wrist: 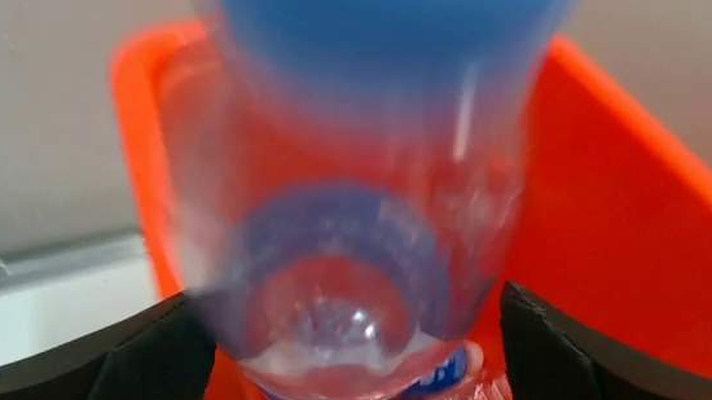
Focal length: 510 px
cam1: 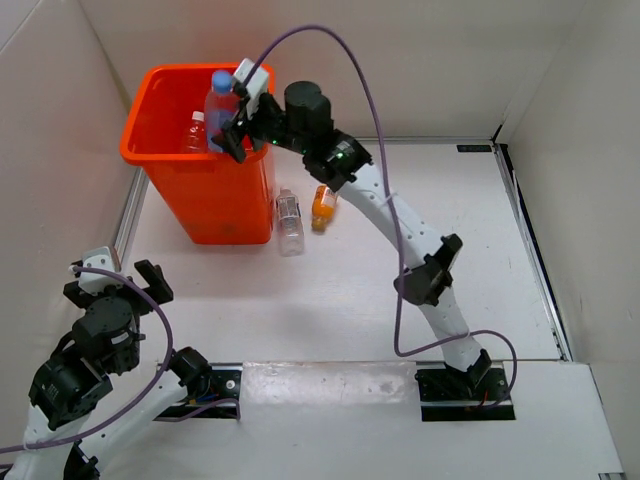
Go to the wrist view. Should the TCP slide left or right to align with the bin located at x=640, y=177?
right
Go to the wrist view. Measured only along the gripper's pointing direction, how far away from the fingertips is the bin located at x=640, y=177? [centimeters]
15.1
